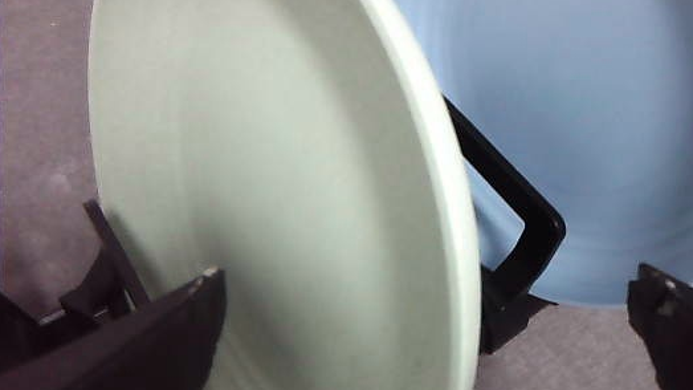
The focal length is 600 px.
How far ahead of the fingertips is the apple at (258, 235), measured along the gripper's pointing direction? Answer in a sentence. I can't spot any apple.
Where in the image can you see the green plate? (264, 191)
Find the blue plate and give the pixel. (620, 45)
